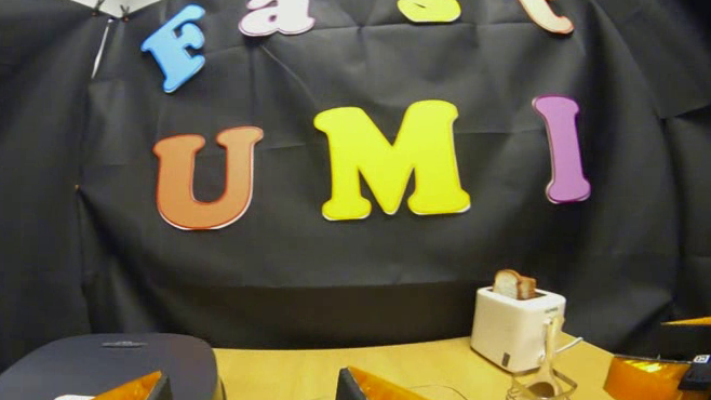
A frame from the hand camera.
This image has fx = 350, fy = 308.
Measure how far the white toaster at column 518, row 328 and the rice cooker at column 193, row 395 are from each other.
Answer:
about 53.0 centimeters
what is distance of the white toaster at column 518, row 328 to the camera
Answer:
about 52.1 centimeters
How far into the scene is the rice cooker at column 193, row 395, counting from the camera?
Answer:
about 19.6 centimeters
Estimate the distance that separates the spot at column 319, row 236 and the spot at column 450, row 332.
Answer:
about 40.9 centimeters
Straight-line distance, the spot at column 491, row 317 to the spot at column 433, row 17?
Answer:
about 79.6 centimeters
